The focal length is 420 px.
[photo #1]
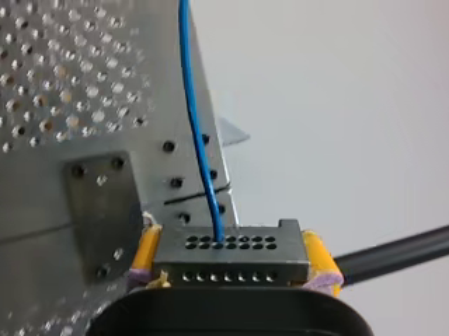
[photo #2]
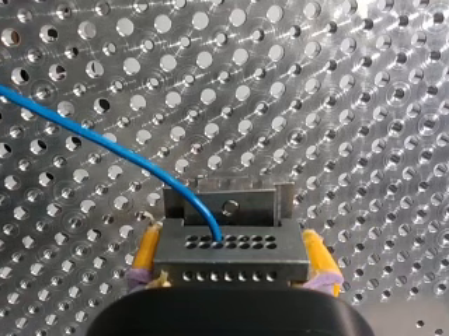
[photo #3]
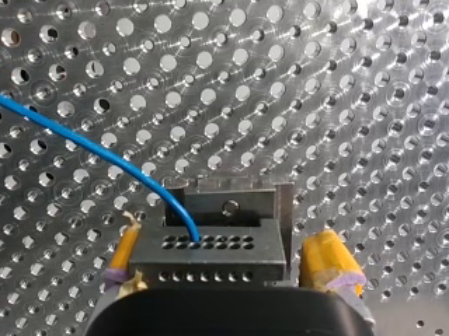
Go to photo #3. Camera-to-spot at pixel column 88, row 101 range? 9.3 inches
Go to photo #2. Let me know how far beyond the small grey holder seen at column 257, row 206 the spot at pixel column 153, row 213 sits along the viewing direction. 5.2 inches
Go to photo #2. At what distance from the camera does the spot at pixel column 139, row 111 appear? 9.4 inches
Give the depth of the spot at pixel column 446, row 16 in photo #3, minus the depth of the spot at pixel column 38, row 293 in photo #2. -1.7 inches
